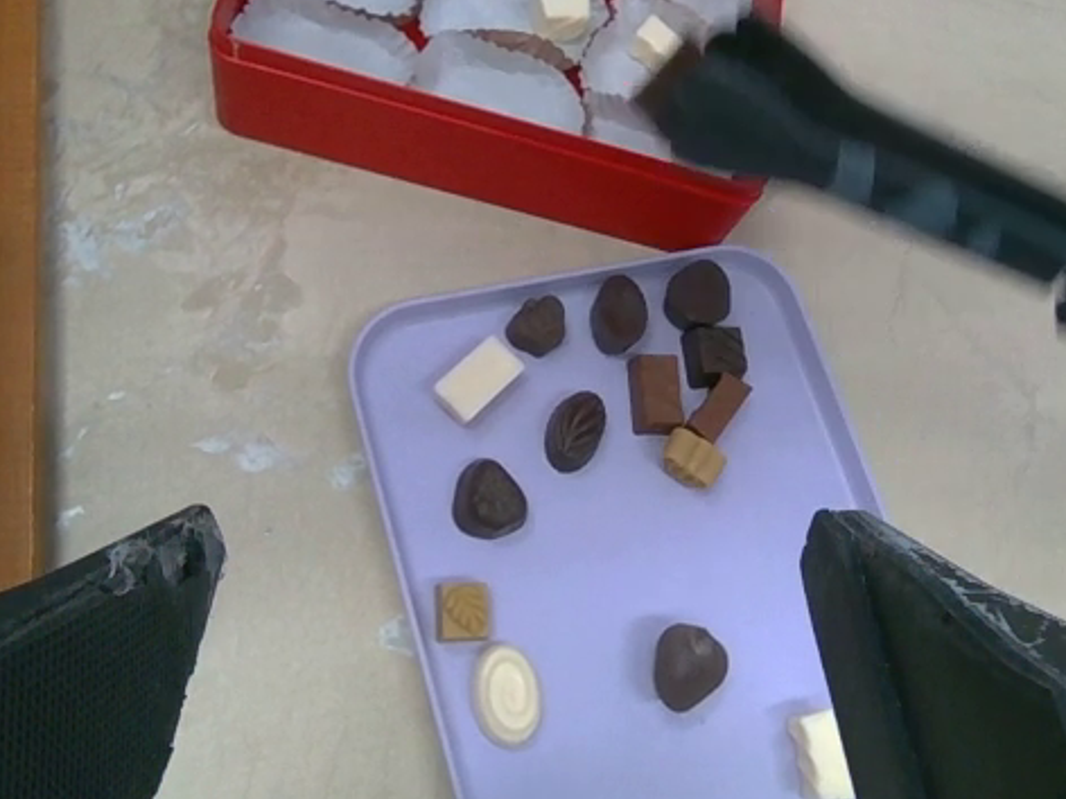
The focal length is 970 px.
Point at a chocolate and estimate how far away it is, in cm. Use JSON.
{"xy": [577, 429], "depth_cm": 41.7}
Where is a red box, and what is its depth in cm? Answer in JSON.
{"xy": [470, 154], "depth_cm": 42.8}
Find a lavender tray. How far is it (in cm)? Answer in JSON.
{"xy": [606, 560], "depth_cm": 41.2}
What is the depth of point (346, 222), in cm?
43.9
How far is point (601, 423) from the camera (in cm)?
42.4
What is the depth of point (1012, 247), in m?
0.262
